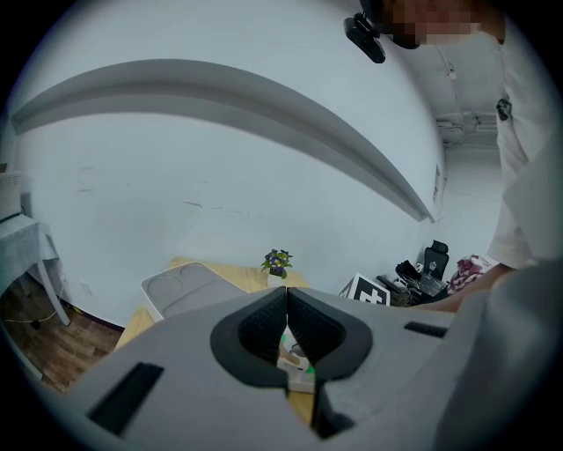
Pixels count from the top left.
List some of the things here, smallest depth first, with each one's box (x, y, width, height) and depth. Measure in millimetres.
- white box: [339, 273, 52, 33], 157 mm
- gray plastic tray: [141, 262, 106, 59], 275 mm
- potted purple flower: [261, 249, 31, 39], 473 mm

